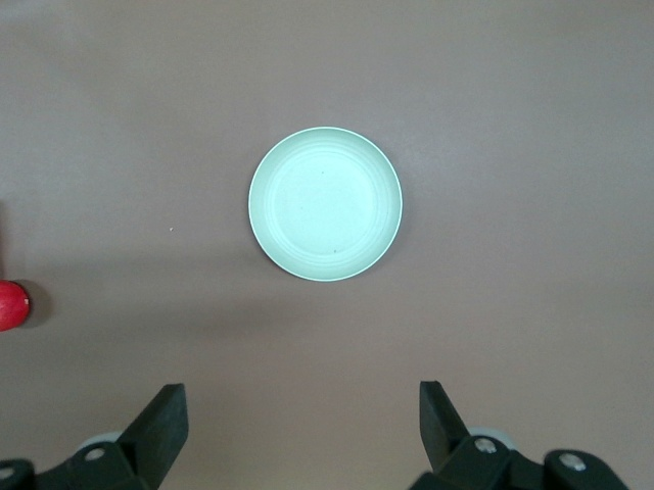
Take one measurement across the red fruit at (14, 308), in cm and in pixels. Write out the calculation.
True size ≈ 6.5 cm
Edges: (14, 283), (14, 327)
Size in pixels = 327 - 283 = 44 px
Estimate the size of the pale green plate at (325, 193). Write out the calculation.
True size ≈ 22.8 cm
Edges: (248, 204), (402, 204)
Size in pixels = 402 - 248 = 154 px
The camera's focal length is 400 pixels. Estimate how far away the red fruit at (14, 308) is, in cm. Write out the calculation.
Depth = focal length × true size / size in pixels = 400 × 6.5 / 44 = 59.1 cm
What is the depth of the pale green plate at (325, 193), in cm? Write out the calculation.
Depth = focal length × true size / size in pixels = 400 × 22.8 / 154 = 59.2 cm
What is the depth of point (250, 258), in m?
0.61
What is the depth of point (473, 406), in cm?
64.6
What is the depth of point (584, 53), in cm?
58.3
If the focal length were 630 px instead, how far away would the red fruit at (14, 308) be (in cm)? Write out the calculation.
Depth = focal length × true size / size in pixels = 630 × 6.5 / 44 = 93.1 cm
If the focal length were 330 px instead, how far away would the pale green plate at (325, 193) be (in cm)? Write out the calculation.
Depth = focal length × true size / size in pixels = 330 × 22.8 / 154 = 48.9 cm
